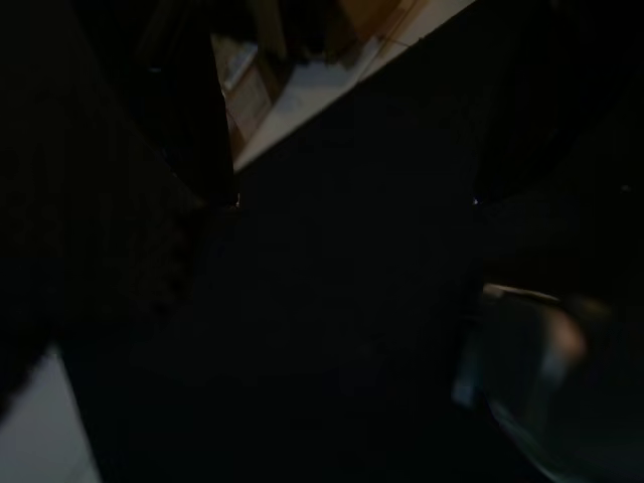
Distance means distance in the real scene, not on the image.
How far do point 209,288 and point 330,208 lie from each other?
24.3 centimetres

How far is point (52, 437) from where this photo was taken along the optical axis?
63.5 centimetres

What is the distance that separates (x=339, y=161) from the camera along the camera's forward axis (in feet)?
2.335

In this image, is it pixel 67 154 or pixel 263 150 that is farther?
pixel 263 150

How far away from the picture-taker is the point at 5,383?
0.642 metres

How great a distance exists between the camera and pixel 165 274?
64.1cm

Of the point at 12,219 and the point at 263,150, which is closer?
the point at 12,219

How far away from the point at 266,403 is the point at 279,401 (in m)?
0.020

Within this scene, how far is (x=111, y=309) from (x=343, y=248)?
1.229 feet

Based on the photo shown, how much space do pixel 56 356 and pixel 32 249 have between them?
264 mm

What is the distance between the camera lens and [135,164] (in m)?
0.568

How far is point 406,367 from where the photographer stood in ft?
1.873

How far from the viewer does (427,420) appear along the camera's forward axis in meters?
0.539

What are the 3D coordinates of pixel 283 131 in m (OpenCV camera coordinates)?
(-0.074, -0.221, 0.751)

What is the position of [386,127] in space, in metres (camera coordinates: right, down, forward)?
(0.117, -0.220, 0.723)

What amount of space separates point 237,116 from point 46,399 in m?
0.577

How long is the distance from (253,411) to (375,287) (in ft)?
0.858

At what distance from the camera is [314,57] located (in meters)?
0.774

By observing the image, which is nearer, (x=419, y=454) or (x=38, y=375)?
(x=419, y=454)

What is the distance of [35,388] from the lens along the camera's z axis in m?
0.668

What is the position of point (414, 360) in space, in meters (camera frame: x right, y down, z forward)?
(0.131, 0.162, 0.572)
